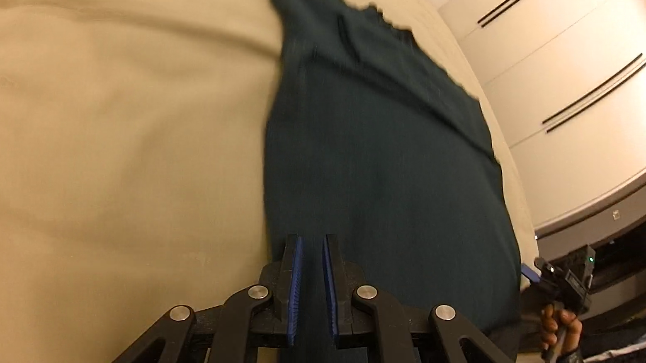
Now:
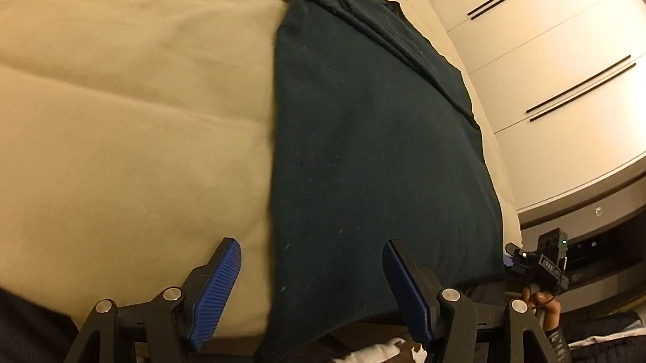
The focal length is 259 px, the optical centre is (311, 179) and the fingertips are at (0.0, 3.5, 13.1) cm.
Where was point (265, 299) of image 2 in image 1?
out of view
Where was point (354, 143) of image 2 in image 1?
[363, 259]
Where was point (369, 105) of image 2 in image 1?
[381, 197]
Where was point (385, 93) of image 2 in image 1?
[400, 169]
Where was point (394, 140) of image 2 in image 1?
[410, 233]
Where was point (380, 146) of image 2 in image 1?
[393, 248]
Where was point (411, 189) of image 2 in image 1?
[425, 284]
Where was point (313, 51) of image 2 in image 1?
[314, 139]
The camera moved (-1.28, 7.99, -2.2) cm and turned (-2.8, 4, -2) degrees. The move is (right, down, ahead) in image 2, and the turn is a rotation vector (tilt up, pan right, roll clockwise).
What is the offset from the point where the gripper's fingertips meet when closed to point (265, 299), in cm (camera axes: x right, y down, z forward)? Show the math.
Same point in image 1: out of view, so can't triangulate
Depth by eye ≈ 13.6 cm
Right of the camera ≈ -2.7 cm
Down from the camera ≈ 6.9 cm
From the fingertips = (right, down, depth) − fingertips = (-2.7, 6.9, 13.6) − (0.0, 3.5, 13.1) = (-2.7, 3.4, 0.5) cm
Between the fingers? no
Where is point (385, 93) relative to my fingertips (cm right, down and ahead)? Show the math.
Same point in image 1: (400, 169)
Lens distortion: too large to triangulate
Depth by eye ≈ 27.2 cm
Right of the camera ≈ 8.3 cm
Down from the camera ≈ -9.8 cm
From the fingertips = (right, down, depth) − fingertips = (8.3, -9.8, 27.2) − (0.0, 3.5, 13.1) = (8.3, -13.3, 14.1) cm
Between the fingers? no
